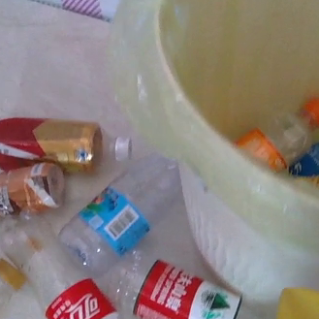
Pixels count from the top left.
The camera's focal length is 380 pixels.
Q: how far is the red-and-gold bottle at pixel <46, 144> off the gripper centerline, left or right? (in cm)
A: left 10 cm
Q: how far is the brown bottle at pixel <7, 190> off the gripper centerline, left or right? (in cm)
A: left 14 cm
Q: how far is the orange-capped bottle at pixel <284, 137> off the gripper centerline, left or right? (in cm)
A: right 18 cm
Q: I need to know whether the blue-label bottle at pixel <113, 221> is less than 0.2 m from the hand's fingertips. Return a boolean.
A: false
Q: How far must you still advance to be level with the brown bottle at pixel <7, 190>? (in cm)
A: about 33 cm
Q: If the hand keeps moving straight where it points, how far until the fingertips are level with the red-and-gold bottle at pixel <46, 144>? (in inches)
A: about 15 in
